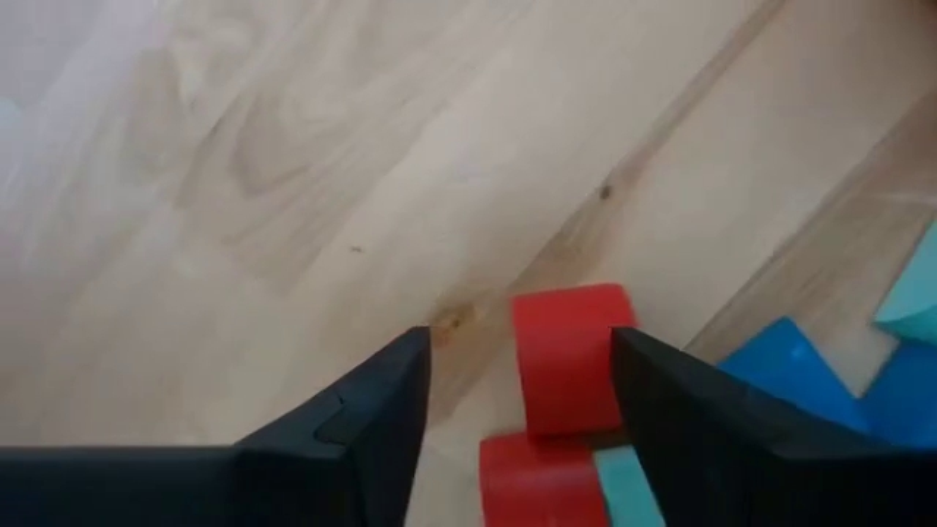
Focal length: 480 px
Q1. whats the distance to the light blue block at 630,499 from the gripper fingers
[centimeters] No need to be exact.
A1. 5

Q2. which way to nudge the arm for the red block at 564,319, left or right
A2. right

